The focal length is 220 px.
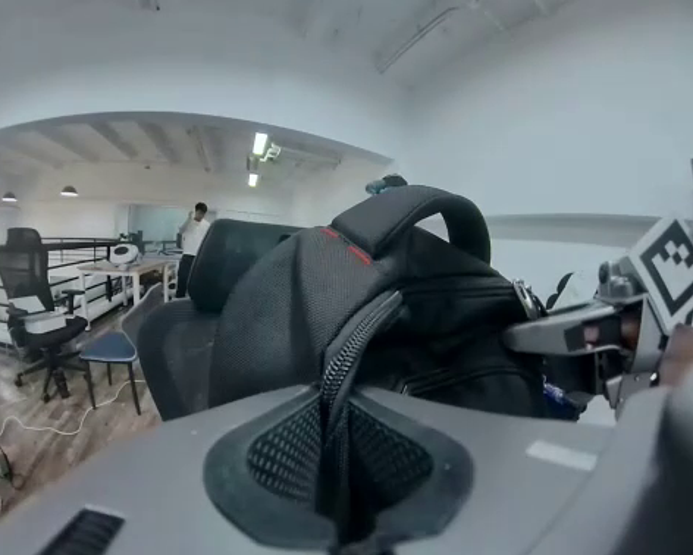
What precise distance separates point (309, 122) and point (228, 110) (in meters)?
0.716

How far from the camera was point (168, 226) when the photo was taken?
13.342 ft

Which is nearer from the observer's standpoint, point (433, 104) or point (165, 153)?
point (433, 104)

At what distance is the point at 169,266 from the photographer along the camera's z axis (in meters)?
3.018

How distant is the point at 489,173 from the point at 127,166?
6611mm

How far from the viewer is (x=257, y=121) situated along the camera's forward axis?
155.1 cm

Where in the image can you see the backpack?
(364, 312)

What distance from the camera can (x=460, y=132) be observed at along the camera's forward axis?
5.370 ft

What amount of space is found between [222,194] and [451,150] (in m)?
4.813

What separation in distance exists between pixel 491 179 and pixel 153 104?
108.10 inches

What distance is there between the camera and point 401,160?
2.222 meters

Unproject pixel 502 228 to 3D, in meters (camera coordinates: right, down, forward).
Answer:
(1.195, -0.367, 1.505)

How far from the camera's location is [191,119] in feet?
4.520

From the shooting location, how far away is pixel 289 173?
16.247ft

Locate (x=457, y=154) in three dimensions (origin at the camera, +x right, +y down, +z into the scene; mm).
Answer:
(977, -1051, 1693)

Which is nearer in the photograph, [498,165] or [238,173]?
[498,165]

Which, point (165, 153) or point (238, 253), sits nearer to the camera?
point (238, 253)

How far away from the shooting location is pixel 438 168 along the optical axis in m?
1.881
